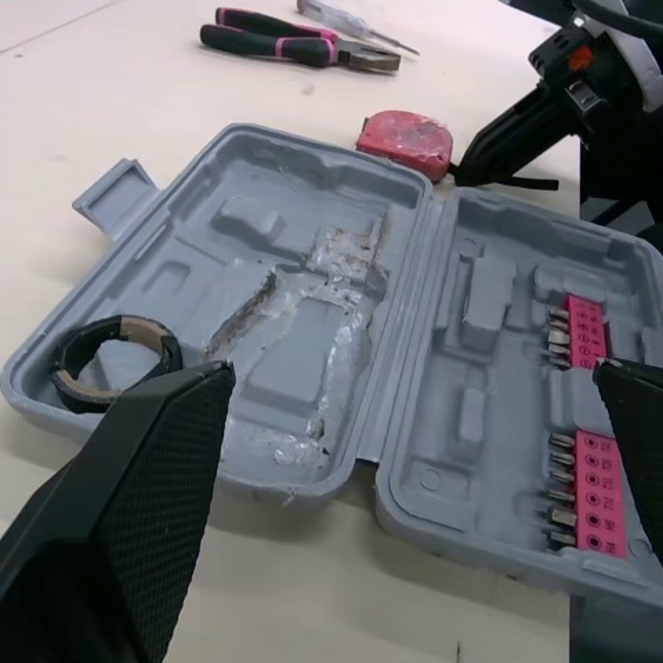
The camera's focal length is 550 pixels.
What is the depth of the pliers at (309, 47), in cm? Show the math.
Real size ≈ 15.0 cm
Edges: (207, 25), (399, 67)
Apparent size = √((399 - 207)² + (67 - 25)²) = 197 px
Depth = focal length · real size / apparent size = 550 · 15.0 / 197 = 41.9 cm
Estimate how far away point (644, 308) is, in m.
0.271
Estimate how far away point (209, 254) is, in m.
0.244
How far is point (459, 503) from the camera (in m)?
0.179
